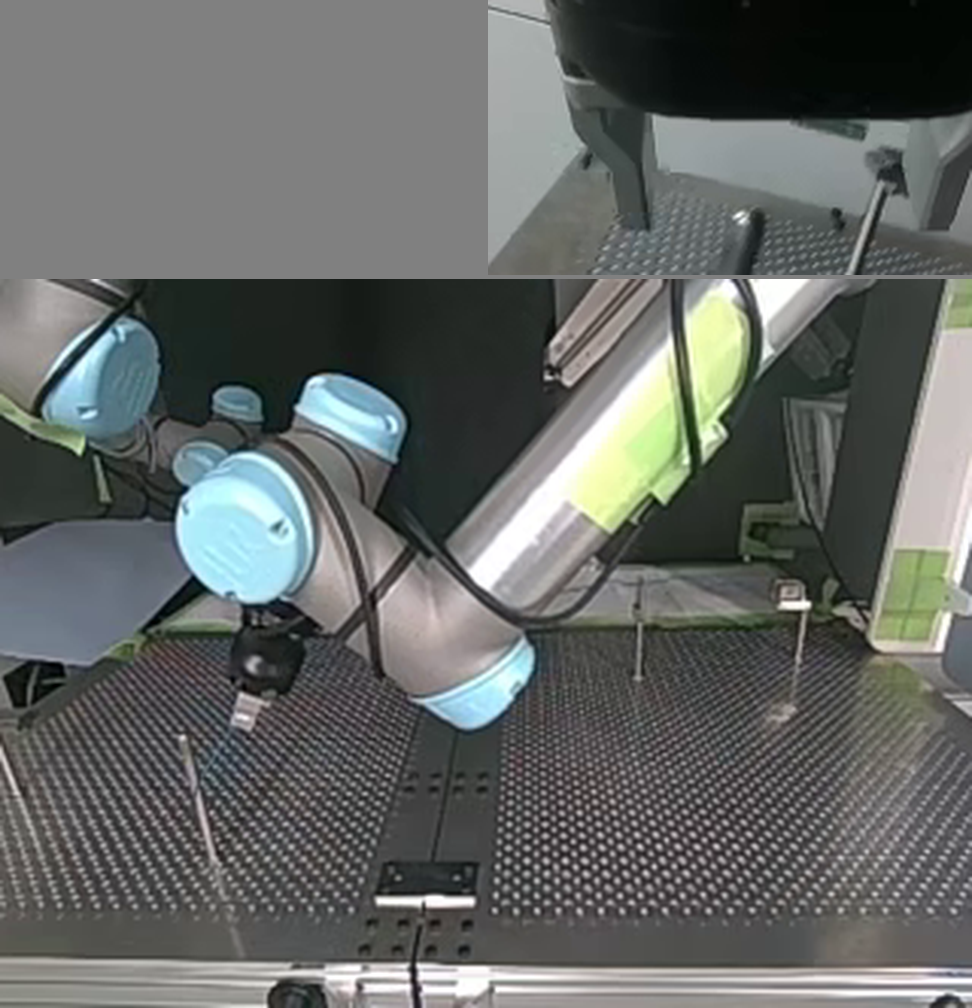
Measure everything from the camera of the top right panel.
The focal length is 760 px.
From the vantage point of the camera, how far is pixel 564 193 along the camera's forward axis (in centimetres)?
60.9

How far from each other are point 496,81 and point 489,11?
4.19 inches

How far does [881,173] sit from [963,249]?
0.832 ft

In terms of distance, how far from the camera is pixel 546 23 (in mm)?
1149

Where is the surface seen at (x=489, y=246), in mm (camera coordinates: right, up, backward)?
(-407, -184, -1274)

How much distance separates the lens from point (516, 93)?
1183 millimetres

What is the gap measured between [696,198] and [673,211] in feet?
0.151

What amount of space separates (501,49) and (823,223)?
67.1cm

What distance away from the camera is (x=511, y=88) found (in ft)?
3.876

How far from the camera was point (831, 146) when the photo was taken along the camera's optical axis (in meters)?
1.182

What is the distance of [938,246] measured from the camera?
2.342 ft

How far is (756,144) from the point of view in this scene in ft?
3.885

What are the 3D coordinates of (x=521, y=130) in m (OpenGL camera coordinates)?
(-0.330, 0.010, -1.202)

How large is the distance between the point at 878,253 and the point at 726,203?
0.141 m

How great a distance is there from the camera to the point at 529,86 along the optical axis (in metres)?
1.180

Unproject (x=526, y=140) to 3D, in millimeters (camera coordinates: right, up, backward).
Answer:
(-324, -6, -1207)

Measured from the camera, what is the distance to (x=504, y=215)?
125.3cm
